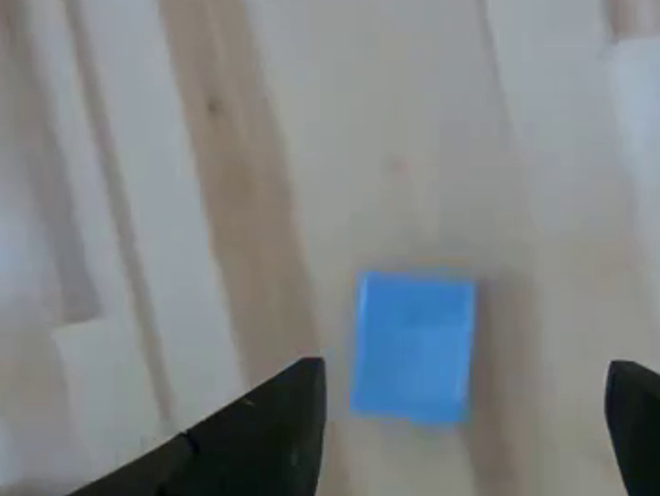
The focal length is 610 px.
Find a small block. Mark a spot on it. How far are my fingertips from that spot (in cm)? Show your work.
Where the fingertips would meet: pixel (469, 383), depth ≈ 10.9 cm
Small block: pixel (417, 347), depth ≈ 22.9 cm
Ahead = object depth − fingertip depth = 22.9 − 10.9 = 12.0 cm
Right of the fingertips ≈ -0.8 cm
Down from the fingertips ≈ 0.7 cm
Straight-line distance = √(ahead² + right² + down²) = √(12.0² + (-0.8)² + 0.7²) = 12.0 cm
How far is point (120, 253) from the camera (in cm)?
26.9
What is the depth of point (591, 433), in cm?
25.0
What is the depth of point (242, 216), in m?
0.260
